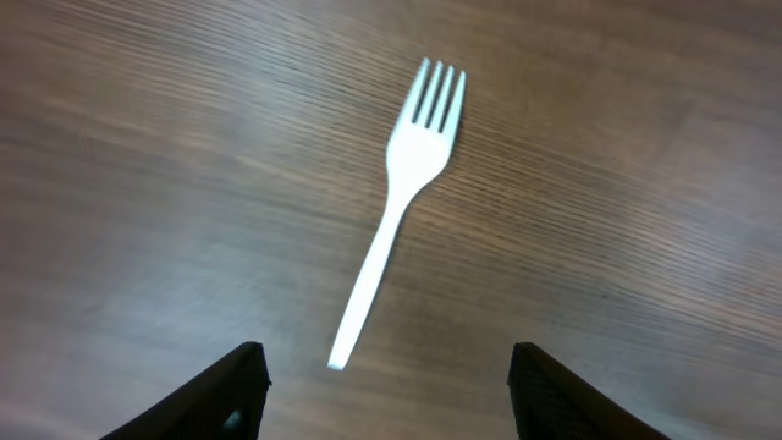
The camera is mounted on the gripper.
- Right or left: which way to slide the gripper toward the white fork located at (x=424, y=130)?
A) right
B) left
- A
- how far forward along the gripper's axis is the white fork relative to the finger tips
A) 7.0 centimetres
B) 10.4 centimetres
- B
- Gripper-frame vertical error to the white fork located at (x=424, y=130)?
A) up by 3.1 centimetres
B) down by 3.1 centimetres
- A
